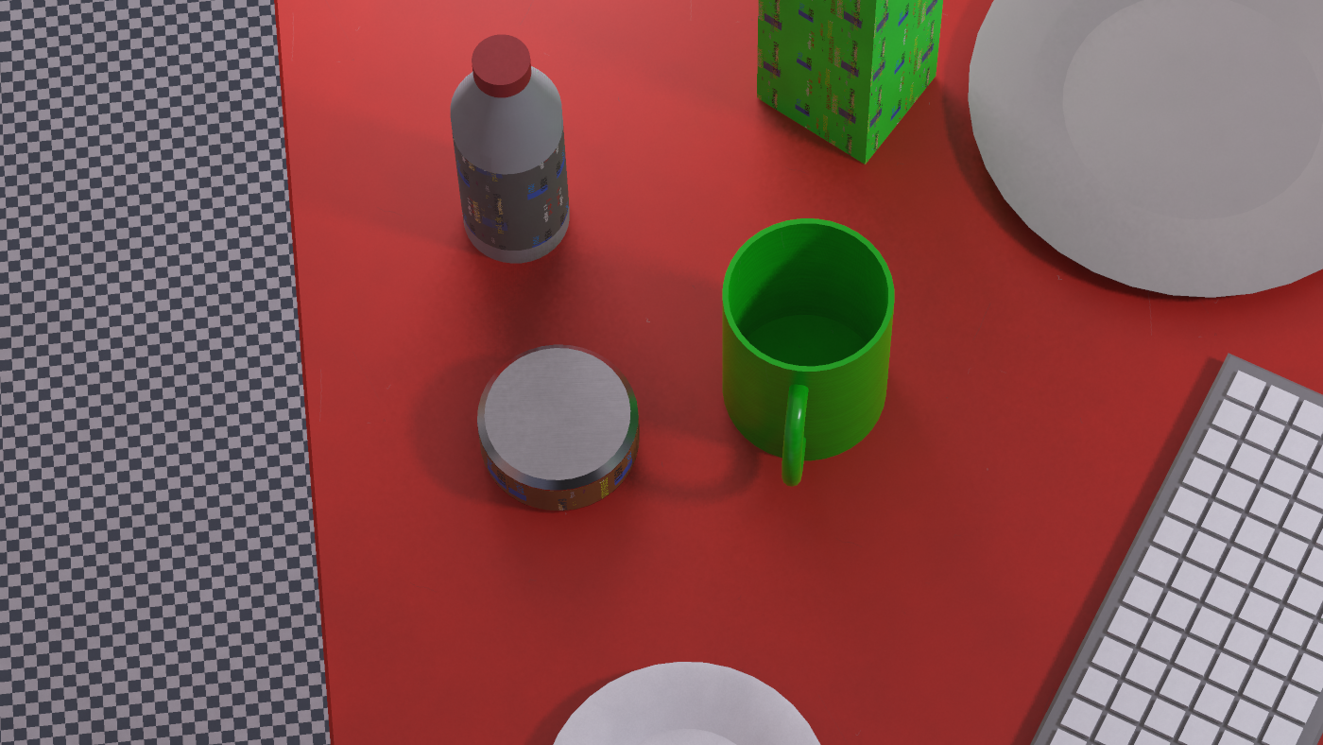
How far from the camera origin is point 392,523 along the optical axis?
6.798ft

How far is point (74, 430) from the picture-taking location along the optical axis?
3.056m

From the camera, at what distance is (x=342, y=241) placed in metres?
2.146

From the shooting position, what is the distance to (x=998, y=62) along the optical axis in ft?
7.136

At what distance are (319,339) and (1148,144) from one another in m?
0.468

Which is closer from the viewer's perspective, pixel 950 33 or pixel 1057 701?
pixel 1057 701

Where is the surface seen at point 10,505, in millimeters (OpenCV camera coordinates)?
(-503, 103, 3028)

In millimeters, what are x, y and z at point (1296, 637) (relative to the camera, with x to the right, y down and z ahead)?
(327, 137, 2018)

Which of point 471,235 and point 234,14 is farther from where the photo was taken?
point 234,14

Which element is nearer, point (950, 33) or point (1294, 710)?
point (1294, 710)

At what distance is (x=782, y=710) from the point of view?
6.586ft

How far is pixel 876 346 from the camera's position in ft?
6.557

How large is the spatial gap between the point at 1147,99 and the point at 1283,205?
0.322 ft

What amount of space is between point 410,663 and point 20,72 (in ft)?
4.225

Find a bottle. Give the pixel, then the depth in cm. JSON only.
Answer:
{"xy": [510, 154], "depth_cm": 203.2}

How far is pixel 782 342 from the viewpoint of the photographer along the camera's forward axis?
2111 millimetres

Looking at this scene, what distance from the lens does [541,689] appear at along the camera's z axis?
79.91 inches

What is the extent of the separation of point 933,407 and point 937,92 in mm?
195
